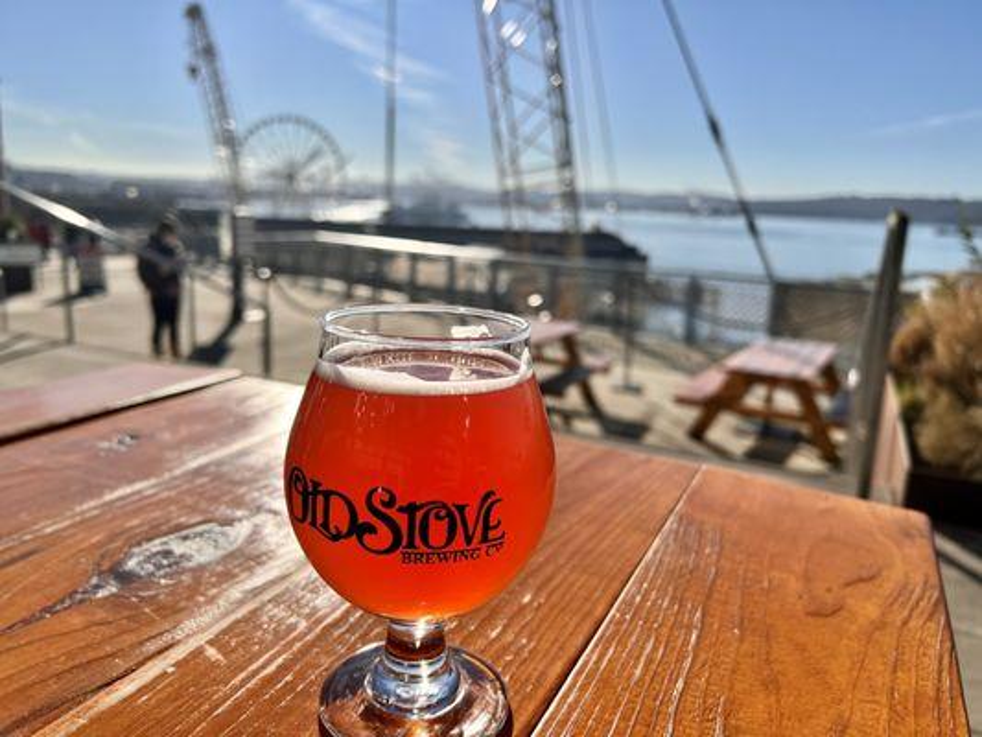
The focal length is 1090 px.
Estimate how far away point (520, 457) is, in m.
0.34
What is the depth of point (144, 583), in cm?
42.0
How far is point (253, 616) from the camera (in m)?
0.40
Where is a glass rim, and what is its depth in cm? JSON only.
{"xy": [409, 341], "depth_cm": 34.0}
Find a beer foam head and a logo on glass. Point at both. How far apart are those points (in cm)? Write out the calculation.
Beer foam head: at (422, 369), depth ~ 34.3 cm
Logo on glass: at (400, 522), depth ~ 32.8 cm
Offset in the image plane ~ 4.6 cm
Depth offset = 34.3 - 32.8 = 1.5 cm
Distance = sqrt(offset in the image plane**2 + depth offset**2) = sqrt(4.6**2 + 1.5**2) = 4.8 cm
